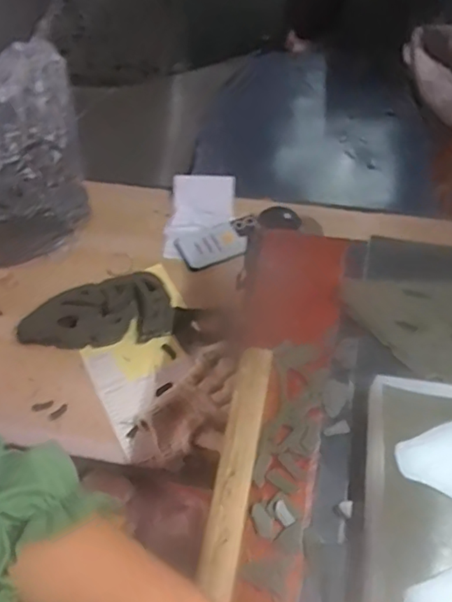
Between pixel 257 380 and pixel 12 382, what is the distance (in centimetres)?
49.7

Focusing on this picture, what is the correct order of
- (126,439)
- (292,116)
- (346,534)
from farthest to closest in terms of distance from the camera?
(292,116) > (126,439) > (346,534)

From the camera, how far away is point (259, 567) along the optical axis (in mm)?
473

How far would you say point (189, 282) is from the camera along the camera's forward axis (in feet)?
3.411

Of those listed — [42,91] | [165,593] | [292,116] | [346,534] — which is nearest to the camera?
[165,593]

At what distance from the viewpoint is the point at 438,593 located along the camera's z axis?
1.402ft

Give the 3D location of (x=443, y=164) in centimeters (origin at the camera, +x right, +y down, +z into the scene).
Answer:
(71.4, -43.6, 205.4)

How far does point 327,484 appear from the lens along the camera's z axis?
0.516 metres

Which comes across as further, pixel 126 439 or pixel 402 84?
pixel 402 84

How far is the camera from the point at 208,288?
1.033 meters

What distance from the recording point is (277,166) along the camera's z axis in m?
1.652

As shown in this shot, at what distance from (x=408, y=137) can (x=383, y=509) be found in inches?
59.61

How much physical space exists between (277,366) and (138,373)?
36.4 centimetres

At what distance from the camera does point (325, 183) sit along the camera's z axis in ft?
5.287

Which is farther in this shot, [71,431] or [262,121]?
[262,121]

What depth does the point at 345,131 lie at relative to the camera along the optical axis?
1.721 m

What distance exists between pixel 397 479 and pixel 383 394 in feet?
0.262

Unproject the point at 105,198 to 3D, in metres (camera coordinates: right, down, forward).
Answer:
(-0.240, -0.196, 1.126)

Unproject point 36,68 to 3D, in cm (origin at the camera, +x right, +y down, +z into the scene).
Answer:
(-31.6, -37.8, 96.7)

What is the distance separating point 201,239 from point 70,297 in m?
0.294

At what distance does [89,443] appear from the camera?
795 millimetres

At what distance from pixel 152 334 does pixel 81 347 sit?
0.123m

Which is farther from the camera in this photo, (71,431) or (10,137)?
(10,137)
